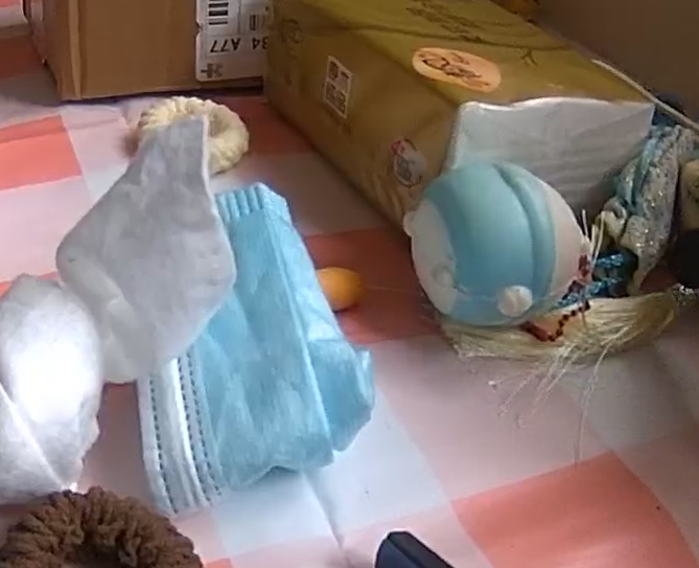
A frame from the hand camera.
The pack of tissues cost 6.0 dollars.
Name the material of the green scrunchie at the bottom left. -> That scrunchie is brown, and looks like fabric.
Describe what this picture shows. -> A checkered tablecloth holds a light blue face mask, white tissue-like pieces, hair scrunchies, a blue and white round object, a cardboard box and an olive-coloured package.
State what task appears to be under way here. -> The task isn't certain, but it may involve picking up or sorting small items on a table.
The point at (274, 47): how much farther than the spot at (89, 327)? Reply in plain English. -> Relative to the spot at (89, 327), the point at (274, 47) is further back by 17.1 cm.
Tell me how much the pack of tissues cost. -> The pack of tissues cost 6.0 dollars.
